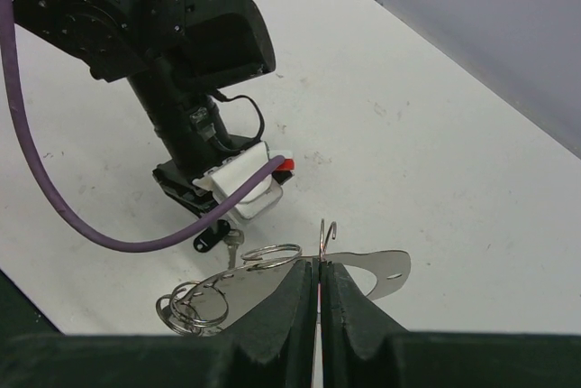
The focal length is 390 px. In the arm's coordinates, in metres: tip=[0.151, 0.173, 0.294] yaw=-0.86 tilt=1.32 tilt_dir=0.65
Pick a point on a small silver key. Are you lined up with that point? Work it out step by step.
Small silver key: at (233, 239)
Going straight down, the gripper lands at: (257, 351)
Gap right in the image ≈ -0.036 m
Gap up in the image ≈ 0.124 m
Image right, in the arm's axes = (cos(yaw), sin(yaw)) = (cos(-0.86), sin(-0.86)) = (0.652, -0.758)
Image up, in the arm's axes = (-sin(yaw), cos(yaw)) = (0.758, 0.652)
Move = gap right × image right + gap up × image up = -0.036 × (0.652, -0.758) + 0.124 × (0.758, 0.652) = (0.071, 0.108) m
Goal = tip + move = (0.151, 0.173) + (0.071, 0.108) = (0.222, 0.281) m
Distance to move = √(0.071² + 0.108²) = 0.129 m
Lined up (within 0.02 m)? 0.129 ≥ 0.02, so no
